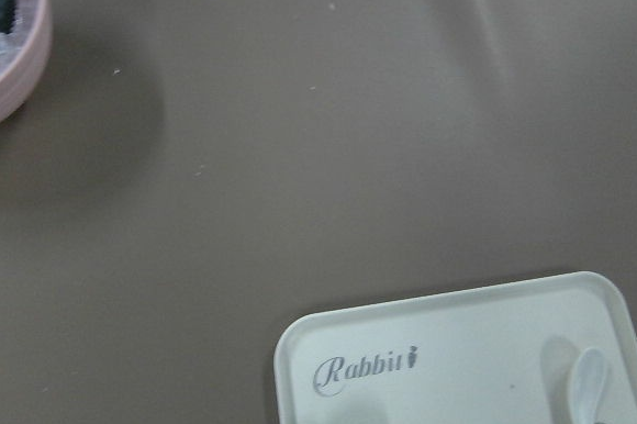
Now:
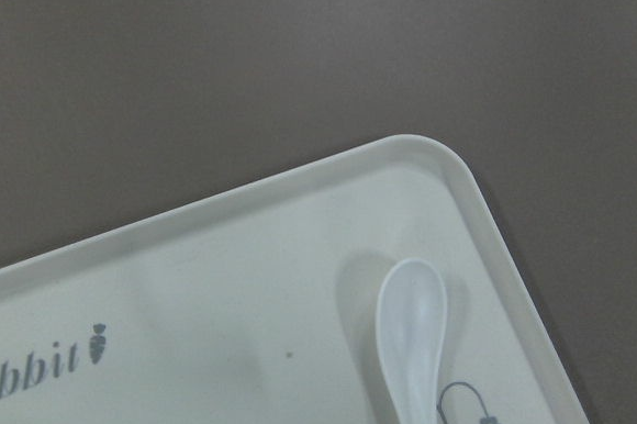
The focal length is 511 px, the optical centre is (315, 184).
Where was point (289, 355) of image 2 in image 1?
[512, 386]
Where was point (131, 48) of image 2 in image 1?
[435, 187]
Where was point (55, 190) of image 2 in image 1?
[392, 264]
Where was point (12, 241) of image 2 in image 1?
[368, 288]
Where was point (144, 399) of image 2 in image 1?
[435, 394]
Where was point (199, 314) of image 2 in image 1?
[466, 352]
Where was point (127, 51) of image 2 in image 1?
[434, 188]
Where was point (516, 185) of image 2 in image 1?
out of view
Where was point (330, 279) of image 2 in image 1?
[537, 348]
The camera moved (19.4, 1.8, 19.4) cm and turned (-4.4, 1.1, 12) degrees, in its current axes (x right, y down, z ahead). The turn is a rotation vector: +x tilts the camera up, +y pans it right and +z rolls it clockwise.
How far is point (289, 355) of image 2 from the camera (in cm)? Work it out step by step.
In image 1: (512, 386)
Lens distortion: small
With the camera's turn undone = (512, 386) rotated by (4.4, -1.1, -12) degrees = (529, 298)
Disparity in x = 529 - 289 = 240 px
Pixels from centre = 529 - 315 = 214 px
Depth = (focal length × move right - pixels from centre × move ahead) / disparity = (511 × 19.4 - 214 × 19.4) / 240 = (9913.4 - 4151.6) / 240 = 5761.8 / 240 = 24.0 cm
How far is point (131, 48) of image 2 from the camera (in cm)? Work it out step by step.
In image 1: (435, 187)
Lens distortion: small
With the camera's turn undone = (435, 187) rotated by (4.4, -1.1, -12) degrees = (419, 124)
Disparity in x = 419 - 131 = 288 px
Pixels from centre = 419 - 315 = 104 px
Depth = (focal length × move right - pixels from centre × move ahead) / disparity = (511 × 19.4 - 104 × 19.4) / 288 = (9913.4 - 2017.6) / 288 = 7895.8 / 288 = 27.4 cm
